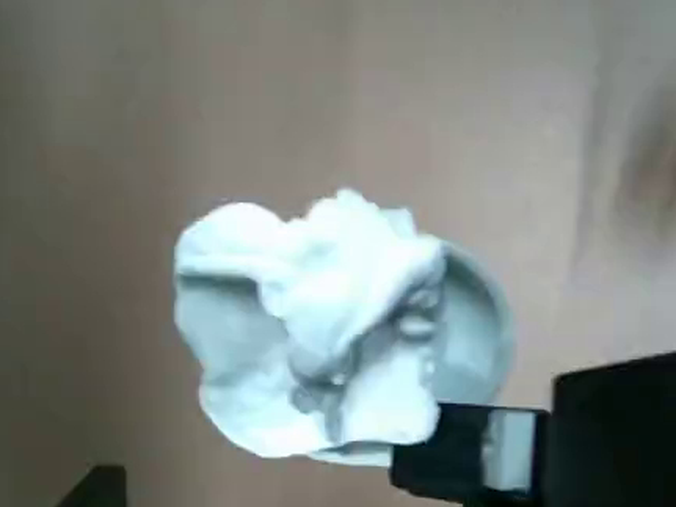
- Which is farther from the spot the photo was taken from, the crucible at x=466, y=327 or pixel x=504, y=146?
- pixel x=504, y=146
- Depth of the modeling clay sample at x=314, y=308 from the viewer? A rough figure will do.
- 12 centimetres
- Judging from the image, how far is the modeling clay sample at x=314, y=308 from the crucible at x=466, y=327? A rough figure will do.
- 5 centimetres
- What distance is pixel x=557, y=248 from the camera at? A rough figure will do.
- 40 centimetres
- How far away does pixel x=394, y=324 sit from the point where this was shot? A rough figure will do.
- 13 centimetres
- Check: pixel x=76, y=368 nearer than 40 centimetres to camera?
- yes
